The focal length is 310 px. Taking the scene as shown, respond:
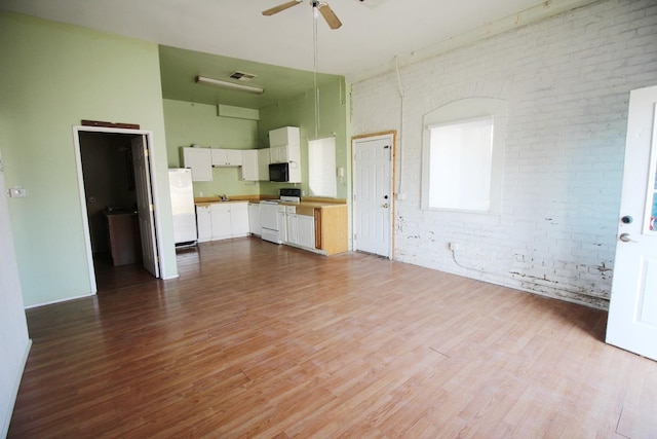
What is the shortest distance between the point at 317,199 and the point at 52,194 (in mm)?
4299

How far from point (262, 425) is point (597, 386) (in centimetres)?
230

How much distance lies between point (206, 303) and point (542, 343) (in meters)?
3.45

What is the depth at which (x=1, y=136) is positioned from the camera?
3377 millimetres

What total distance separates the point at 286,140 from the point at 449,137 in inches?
144

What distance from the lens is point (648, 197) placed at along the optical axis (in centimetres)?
239

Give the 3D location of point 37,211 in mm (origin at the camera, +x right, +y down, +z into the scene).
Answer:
(-3429, -97, 3619)

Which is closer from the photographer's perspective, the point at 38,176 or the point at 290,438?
the point at 290,438

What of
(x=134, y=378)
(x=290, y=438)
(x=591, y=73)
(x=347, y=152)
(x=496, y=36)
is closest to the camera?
(x=290, y=438)

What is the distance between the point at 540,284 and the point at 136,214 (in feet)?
20.9

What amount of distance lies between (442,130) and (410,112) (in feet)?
2.19

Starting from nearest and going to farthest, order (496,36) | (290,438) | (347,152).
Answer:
1. (290,438)
2. (496,36)
3. (347,152)

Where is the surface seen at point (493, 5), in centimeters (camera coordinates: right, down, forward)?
(181, -235, 338)

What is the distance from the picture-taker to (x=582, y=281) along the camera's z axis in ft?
11.0

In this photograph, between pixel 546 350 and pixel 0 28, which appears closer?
pixel 546 350

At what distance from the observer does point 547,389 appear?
2.12 meters

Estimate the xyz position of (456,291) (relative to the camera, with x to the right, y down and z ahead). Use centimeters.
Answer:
(161, 91, 387)

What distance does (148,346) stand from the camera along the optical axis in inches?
108

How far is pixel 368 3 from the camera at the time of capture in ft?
9.71

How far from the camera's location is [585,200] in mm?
3262

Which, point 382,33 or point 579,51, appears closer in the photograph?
point 579,51

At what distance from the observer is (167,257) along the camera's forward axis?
180 inches

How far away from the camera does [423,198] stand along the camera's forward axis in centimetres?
482
